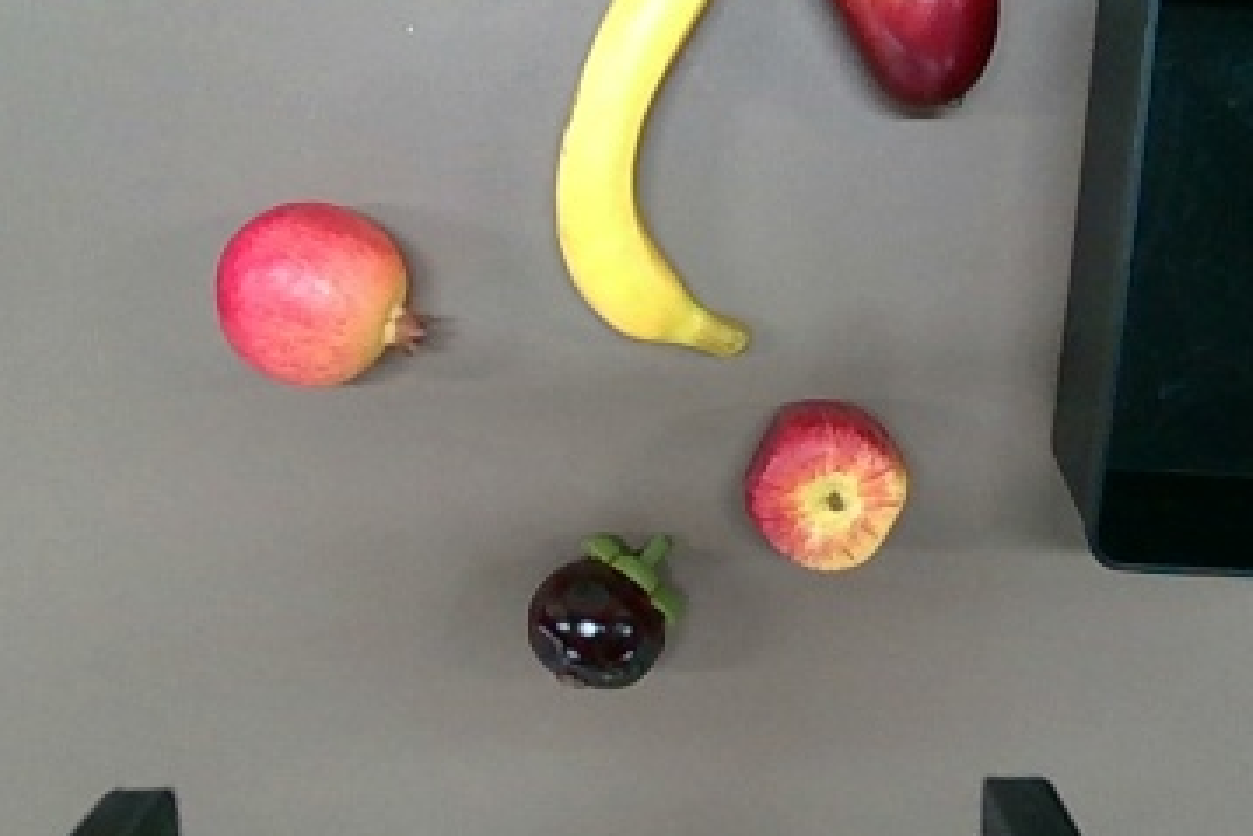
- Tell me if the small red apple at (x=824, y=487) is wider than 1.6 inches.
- Yes
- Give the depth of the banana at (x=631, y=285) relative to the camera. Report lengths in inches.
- Around 22.8 inches.
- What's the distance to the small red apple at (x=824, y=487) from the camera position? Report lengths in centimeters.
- It's 56.0 centimeters away.
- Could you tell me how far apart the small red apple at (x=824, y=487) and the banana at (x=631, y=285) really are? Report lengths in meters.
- Roughly 0.117 meters.
